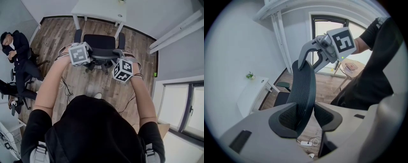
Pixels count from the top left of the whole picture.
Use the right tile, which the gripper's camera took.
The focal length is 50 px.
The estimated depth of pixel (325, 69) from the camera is 1.83m.
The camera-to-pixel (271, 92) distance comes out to 1.49m.
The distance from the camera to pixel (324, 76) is 1.74m.
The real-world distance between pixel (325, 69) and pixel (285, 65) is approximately 1.77m.
